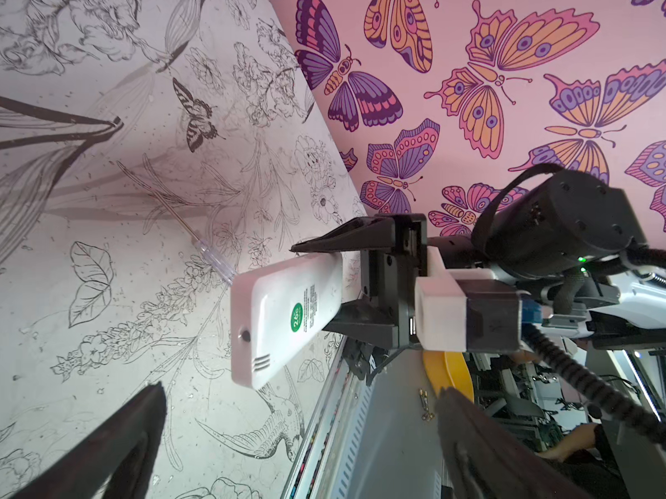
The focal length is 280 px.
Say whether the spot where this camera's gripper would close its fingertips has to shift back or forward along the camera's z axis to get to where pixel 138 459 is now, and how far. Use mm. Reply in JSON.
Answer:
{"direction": "back", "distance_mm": 17}

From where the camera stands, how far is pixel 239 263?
358mm

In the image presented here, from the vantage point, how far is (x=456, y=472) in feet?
0.299

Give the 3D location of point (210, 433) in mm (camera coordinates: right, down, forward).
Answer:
(-128, 179, 282)

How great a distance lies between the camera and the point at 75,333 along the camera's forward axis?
0.202 metres

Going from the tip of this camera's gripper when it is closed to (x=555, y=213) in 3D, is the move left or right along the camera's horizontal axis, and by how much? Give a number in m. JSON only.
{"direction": "right", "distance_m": 0.151}

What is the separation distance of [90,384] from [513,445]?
0.911 ft

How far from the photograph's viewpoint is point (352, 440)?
0.477m

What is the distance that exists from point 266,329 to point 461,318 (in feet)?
0.320

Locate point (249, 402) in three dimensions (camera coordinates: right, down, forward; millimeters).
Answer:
(-101, 170, 328)

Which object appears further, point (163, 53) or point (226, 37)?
point (226, 37)

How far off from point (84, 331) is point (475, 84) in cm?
71.8

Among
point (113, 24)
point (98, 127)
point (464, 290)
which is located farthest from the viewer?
point (113, 24)

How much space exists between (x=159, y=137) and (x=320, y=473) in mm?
464

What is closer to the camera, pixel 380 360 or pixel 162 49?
pixel 162 49

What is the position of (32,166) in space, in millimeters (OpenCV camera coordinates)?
(-244, -63, 198)

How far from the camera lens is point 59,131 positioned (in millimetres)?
218

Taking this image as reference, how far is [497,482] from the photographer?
0.251ft

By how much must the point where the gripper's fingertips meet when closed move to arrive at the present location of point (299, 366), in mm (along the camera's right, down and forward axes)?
(-40, 111, 318)

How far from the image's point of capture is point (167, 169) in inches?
11.70

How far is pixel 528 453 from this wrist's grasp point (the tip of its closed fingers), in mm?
61

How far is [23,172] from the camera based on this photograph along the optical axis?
193 mm

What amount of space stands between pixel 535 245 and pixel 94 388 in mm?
346

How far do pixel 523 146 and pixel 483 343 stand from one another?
0.610 meters

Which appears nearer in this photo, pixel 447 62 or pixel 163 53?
pixel 163 53

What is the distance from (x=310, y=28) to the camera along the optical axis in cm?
62.3

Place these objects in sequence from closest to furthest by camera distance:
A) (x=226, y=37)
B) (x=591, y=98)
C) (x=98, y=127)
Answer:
(x=98, y=127)
(x=226, y=37)
(x=591, y=98)
